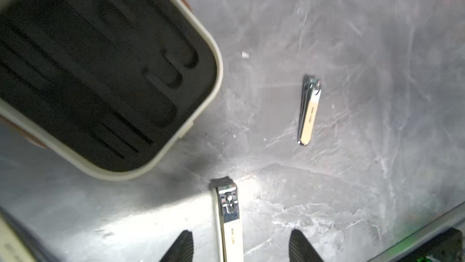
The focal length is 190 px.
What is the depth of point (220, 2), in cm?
14.0
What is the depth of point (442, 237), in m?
0.255
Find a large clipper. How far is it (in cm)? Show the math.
Location: (230, 234)
Edge pixels: (218, 238), (242, 236)
Span in the image = sqrt((242 - 218)^2 + (238 - 236)^2) = 24 px
True span: about 1.9 cm
Distance = focal length * true span / span in the image = 190 * 1.9 / 24 = 15.0 cm
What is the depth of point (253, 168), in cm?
16.0
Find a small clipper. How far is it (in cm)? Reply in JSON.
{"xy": [309, 110], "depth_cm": 17.0}
